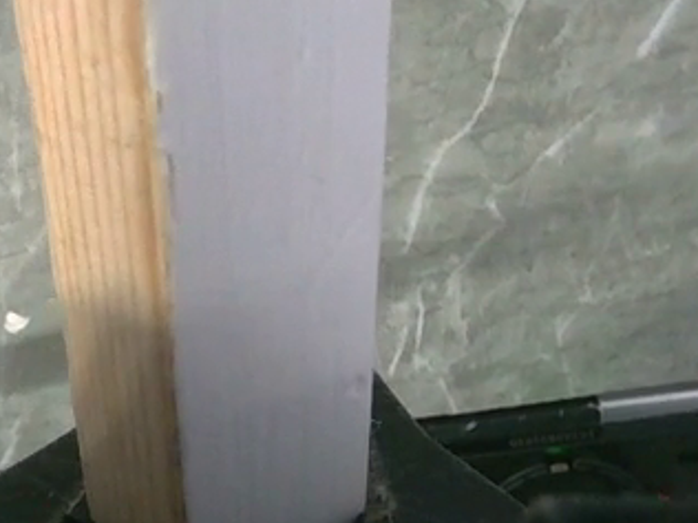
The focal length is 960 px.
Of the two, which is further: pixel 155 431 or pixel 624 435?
pixel 624 435

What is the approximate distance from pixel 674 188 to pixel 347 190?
11.41 inches

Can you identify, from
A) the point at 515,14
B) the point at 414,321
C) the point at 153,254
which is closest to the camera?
the point at 153,254

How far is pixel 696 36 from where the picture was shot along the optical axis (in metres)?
0.31

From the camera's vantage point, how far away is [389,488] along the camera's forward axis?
0.299 ft

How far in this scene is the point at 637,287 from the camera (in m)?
0.36

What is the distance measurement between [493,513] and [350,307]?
0.91 inches

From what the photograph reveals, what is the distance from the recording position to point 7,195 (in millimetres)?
334

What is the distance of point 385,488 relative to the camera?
0.299 feet

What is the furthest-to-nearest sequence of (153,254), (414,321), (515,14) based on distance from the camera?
1. (414,321)
2. (515,14)
3. (153,254)

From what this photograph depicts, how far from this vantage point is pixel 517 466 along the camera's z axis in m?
0.39

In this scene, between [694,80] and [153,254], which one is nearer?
[153,254]

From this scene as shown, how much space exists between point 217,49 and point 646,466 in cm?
36.2

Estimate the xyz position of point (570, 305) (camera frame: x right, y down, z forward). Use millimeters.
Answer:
(83, 17, 366)

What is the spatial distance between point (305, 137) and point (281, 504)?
0.107 ft

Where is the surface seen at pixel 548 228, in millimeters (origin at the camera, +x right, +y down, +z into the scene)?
(71, -12, 348)

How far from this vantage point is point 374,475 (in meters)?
0.10

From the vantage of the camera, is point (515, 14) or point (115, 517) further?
point (515, 14)

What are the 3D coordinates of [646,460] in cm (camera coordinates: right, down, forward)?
(11.8, 8.0, 39.0)

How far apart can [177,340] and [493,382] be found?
32.1cm

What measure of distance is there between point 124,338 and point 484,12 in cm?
25.3

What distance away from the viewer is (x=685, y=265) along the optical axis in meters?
0.36

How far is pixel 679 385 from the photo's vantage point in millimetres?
387
